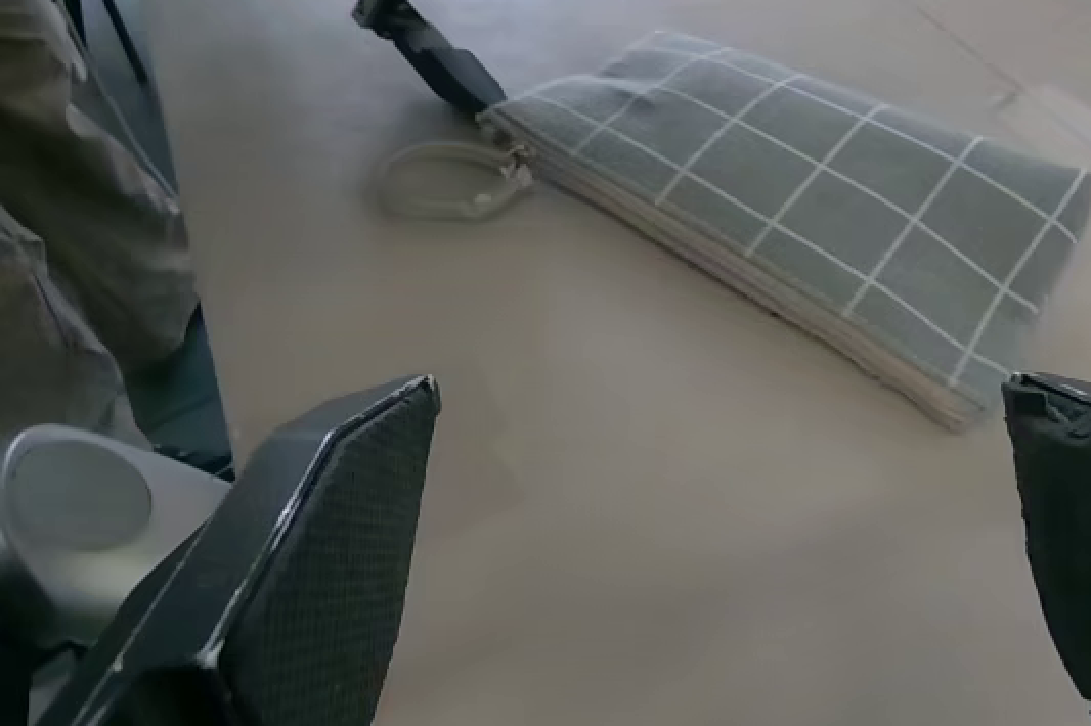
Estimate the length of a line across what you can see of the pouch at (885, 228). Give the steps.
Physical size ≈ 21.3 cm
Endpoints: (597, 73), (1041, 312)
Size in the image = sqrt((1041 - 597)^2 + (312 - 73)^2) = 504 px
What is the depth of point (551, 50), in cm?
39.7
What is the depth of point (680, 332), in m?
0.28
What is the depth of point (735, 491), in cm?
24.2
